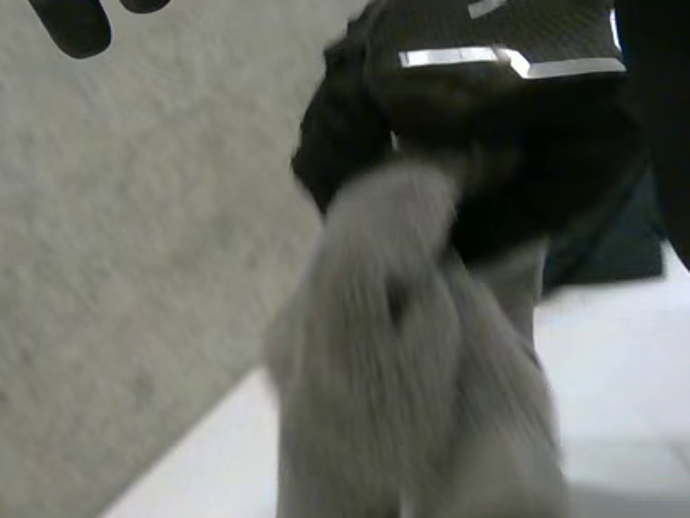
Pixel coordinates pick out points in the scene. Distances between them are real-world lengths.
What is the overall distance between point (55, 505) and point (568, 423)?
0.47 metres

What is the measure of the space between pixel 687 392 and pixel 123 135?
0.59 metres

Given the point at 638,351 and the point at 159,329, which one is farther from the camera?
the point at 159,329

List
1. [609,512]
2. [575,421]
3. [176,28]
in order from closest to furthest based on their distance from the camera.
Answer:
1. [609,512]
2. [575,421]
3. [176,28]

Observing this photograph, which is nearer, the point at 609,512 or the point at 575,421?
the point at 609,512

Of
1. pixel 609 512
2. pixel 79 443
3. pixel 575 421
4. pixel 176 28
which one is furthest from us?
pixel 176 28

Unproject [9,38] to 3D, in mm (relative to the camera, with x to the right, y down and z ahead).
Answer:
(-333, -219, 644)

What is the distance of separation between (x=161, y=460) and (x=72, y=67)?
420 mm

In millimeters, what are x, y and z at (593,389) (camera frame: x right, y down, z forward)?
(171, 89, 467)

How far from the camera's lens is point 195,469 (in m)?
0.65

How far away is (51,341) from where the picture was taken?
0.64 metres

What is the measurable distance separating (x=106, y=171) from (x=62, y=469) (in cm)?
29.7

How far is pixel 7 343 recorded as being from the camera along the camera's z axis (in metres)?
0.62

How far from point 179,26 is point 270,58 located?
0.455 feet

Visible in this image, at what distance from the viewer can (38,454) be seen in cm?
62.5

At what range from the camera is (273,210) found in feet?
2.81

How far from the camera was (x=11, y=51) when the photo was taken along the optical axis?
0.64m

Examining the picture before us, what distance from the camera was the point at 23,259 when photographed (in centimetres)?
63.3

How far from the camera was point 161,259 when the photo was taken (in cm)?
73.5

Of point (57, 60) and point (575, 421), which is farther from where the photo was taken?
point (57, 60)

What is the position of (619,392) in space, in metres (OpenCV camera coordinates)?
(0.182, 0.088, 0.451)

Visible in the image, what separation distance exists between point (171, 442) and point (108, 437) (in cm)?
7.1

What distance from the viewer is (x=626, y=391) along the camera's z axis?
1.477 ft
